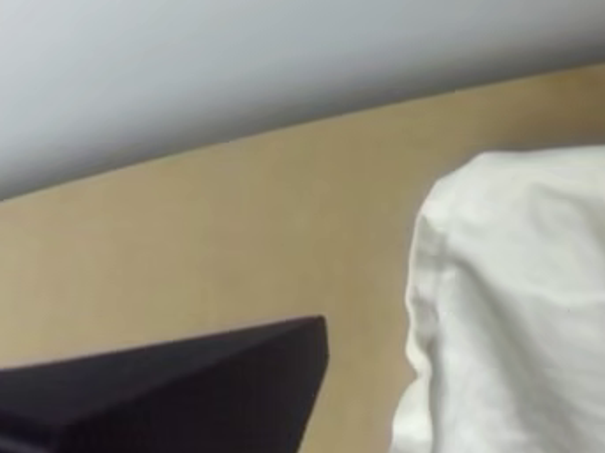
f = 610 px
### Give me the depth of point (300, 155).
Roughly 35.1 cm from the viewpoint.

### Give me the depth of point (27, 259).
Roughly 33.8 cm from the viewpoint.

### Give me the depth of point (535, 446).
Roughly 22.3 cm from the viewpoint.

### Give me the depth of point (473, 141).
Roughly 33.5 cm from the viewpoint.

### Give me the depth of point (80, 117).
Roughly 46.5 cm from the viewpoint.

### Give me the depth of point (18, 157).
Roughly 48.3 cm from the viewpoint.

